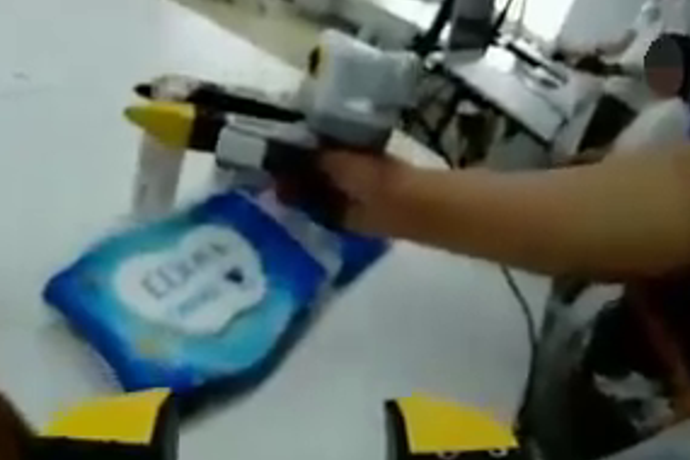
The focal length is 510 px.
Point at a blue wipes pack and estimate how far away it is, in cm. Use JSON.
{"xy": [190, 301], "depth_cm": 30.5}
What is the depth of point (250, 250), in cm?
36.4
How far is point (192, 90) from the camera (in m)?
0.372
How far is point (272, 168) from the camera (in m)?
0.348
